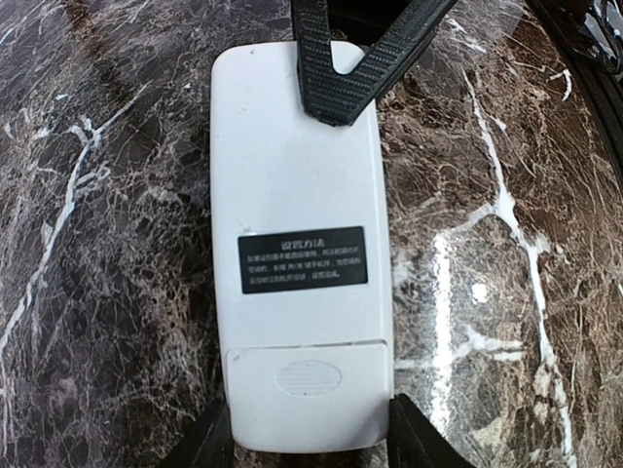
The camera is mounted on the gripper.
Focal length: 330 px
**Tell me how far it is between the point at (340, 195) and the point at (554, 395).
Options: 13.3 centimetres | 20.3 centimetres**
13.3 centimetres

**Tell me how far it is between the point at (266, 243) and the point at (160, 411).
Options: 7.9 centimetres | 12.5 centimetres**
7.9 centimetres

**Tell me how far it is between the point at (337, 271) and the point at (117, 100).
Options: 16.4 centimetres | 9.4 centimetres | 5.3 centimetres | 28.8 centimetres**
16.4 centimetres

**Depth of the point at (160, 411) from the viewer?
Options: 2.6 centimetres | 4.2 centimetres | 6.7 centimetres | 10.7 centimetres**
10.7 centimetres

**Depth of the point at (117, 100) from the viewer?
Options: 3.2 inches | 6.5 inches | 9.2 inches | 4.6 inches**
6.5 inches

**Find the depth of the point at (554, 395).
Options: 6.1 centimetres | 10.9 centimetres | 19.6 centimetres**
10.9 centimetres

